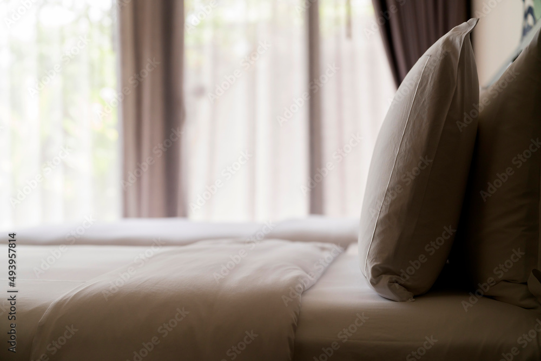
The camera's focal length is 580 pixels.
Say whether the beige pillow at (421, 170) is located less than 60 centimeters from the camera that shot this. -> No.
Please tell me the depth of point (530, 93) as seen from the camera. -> 92.3 centimeters.
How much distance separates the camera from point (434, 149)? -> 93.8 centimeters.
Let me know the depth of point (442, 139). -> 94.2 centimeters.
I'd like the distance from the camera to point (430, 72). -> 96.2 centimeters.
